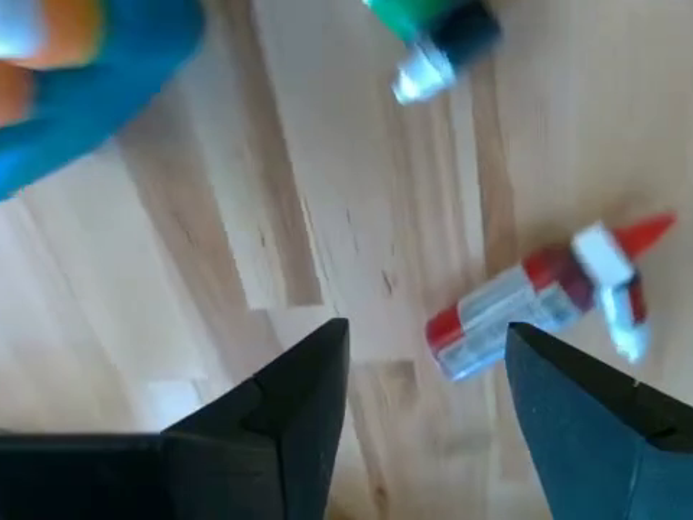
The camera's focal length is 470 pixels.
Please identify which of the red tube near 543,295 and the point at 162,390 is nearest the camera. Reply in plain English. The red tube near 543,295 is closer to the camera.
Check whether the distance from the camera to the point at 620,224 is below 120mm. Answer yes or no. No.
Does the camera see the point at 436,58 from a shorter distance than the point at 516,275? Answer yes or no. Yes.
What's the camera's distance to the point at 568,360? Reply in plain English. Its depth is about 80mm.
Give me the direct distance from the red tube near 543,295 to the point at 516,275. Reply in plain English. Looks like 18mm.
